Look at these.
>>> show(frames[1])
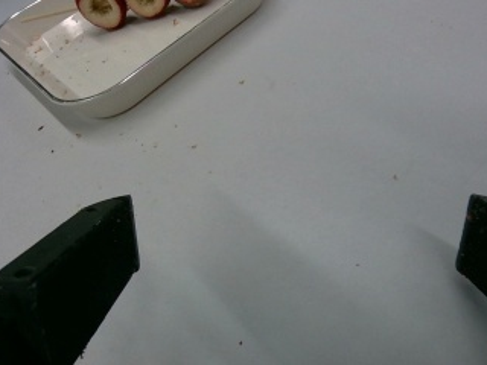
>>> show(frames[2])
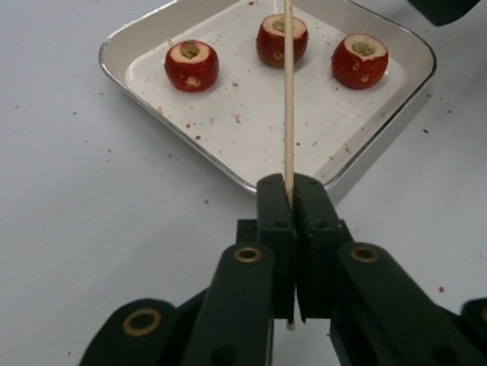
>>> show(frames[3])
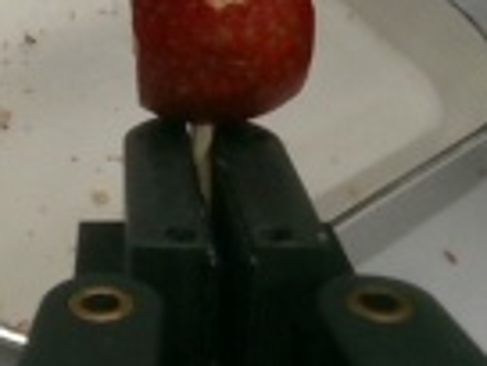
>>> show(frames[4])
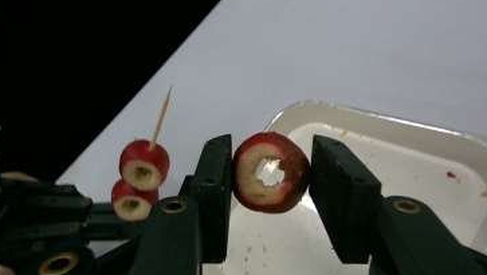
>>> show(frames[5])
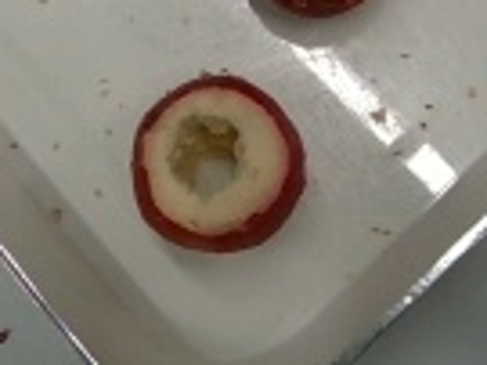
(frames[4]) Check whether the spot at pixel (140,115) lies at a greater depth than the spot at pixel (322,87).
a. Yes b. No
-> a. Yes
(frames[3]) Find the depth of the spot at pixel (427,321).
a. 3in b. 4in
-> a. 3in
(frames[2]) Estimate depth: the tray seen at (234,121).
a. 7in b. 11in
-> a. 7in
